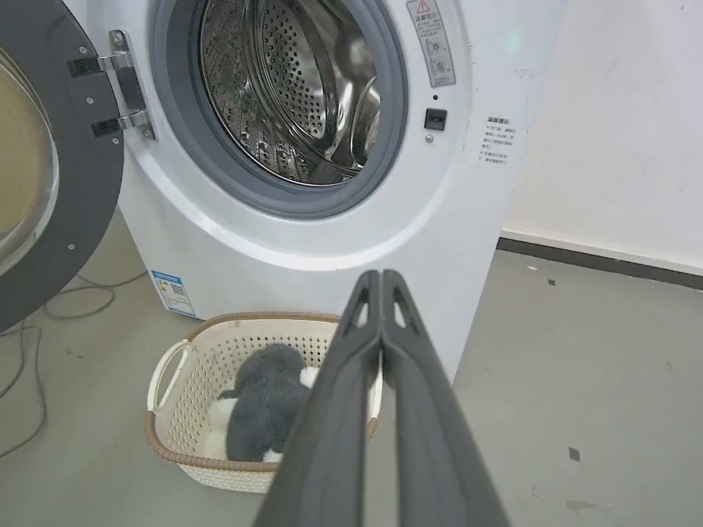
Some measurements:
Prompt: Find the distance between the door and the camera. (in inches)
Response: The door sits 19.1 inches from the camera.

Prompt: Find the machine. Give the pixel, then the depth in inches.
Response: (318, 242), 21.6 inches

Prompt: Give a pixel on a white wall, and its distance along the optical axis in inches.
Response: (677, 131), 27.5 inches

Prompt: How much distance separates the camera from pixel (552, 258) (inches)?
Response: Relative to the camera, pixel (552, 258) sits at a depth of 37.4 inches.

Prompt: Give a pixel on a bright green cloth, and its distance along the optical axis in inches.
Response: I can't spot any bright green cloth.

